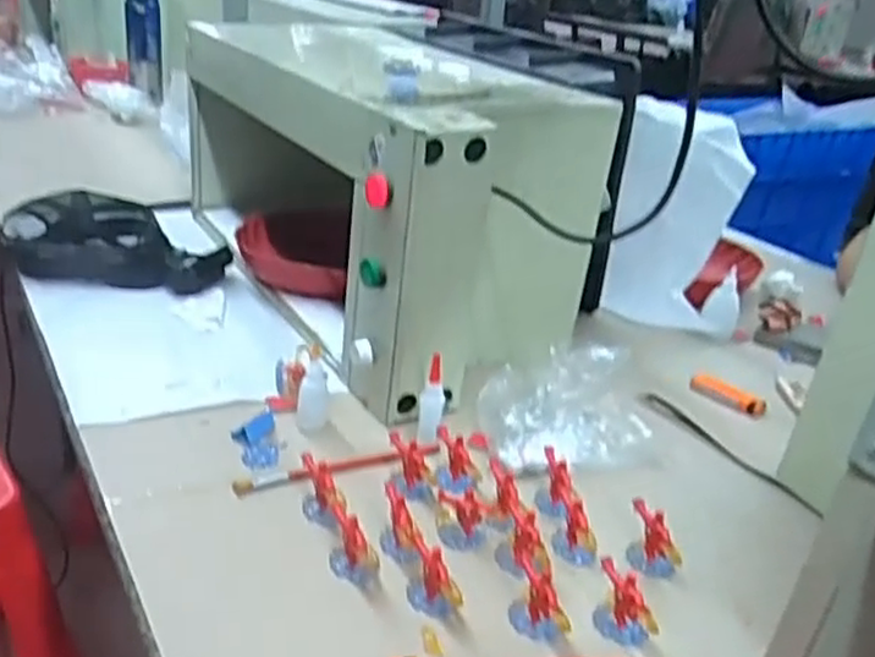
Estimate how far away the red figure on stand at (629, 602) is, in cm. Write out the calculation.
Endpoints: (604, 557), (640, 647)
True size ~ 6.8 cm
Apparent size = sqrt((640 - 604)**2 + (647 - 557)**2) = 97 px
Focal length ~ 840 px
Distance = focal length * true size / apparent size = 840 * 6.8 / 97 = 58.9 cm
